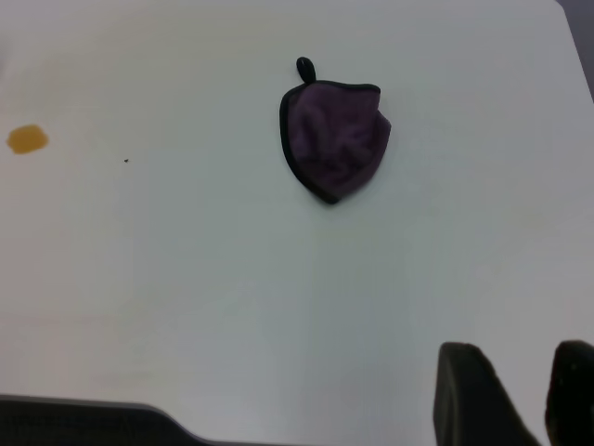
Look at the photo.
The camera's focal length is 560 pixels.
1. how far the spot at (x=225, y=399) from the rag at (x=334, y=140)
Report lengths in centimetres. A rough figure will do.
Approximately 28cm
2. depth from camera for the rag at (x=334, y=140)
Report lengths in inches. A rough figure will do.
Approximately 23in
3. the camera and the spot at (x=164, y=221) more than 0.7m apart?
No
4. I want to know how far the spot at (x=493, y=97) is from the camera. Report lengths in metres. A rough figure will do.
Approximately 0.65m
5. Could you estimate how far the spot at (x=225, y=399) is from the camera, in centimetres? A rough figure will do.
Approximately 46cm
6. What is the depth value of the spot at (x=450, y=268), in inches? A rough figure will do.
Approximately 21in
